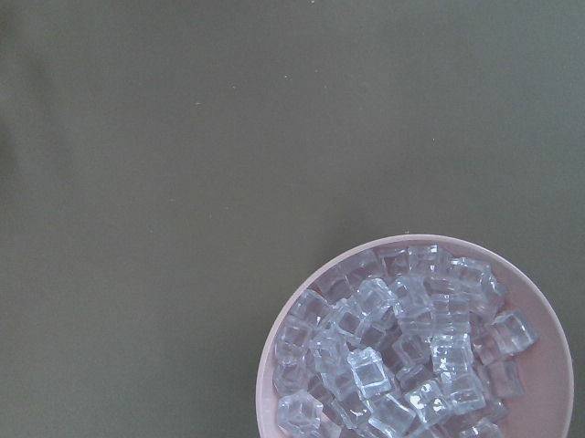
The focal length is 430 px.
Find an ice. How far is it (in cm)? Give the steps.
Location: (370, 373)
Edge pixels: (362, 349), (378, 393)
Apparent size = √((378 - 362)² + (393 - 349)²) = 47 px
Actual size ≈ 3.4 cm
Distance = focal length · actual size / apparent size = 430 · 3.4 / 47 = 31.1 cm
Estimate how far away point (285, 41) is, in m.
0.355
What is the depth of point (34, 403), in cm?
34.8
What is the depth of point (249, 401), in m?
0.355
